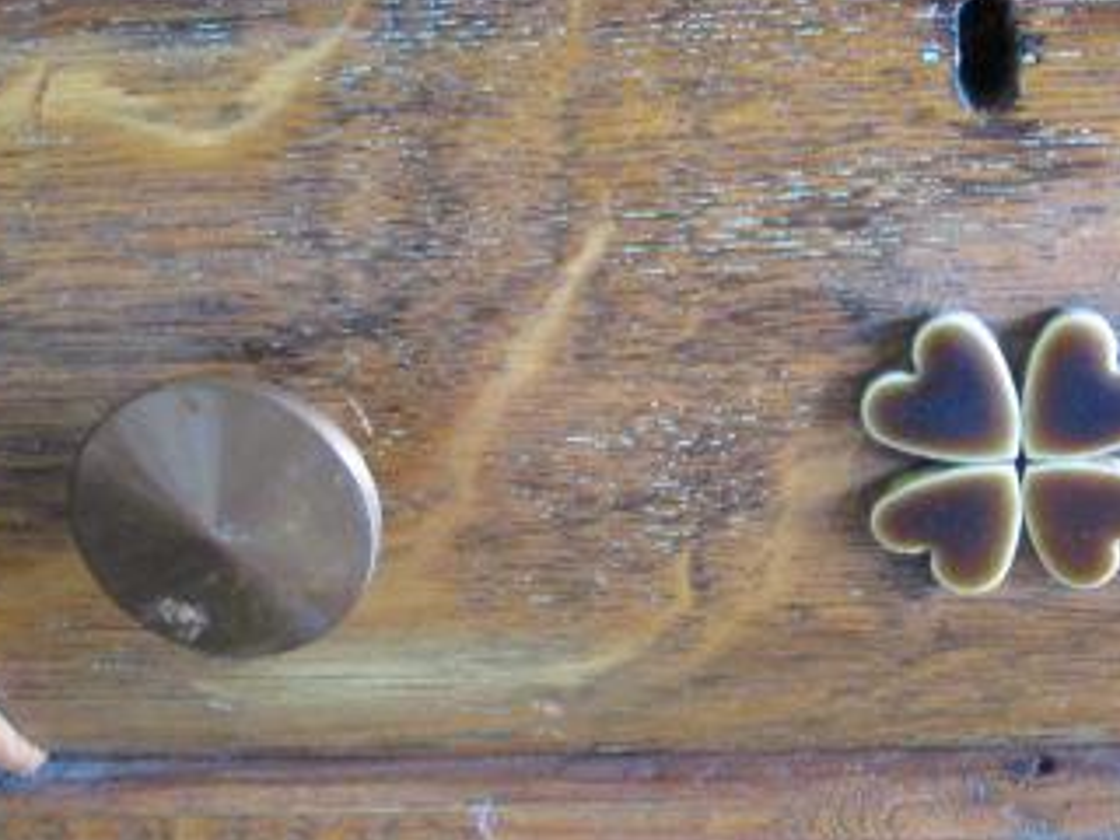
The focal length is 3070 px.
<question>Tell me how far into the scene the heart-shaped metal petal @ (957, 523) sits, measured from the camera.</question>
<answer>0.379 meters.</answer>
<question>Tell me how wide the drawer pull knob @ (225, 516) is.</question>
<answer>0.038 meters.</answer>
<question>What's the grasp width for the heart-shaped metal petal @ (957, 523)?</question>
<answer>0.018 meters.</answer>
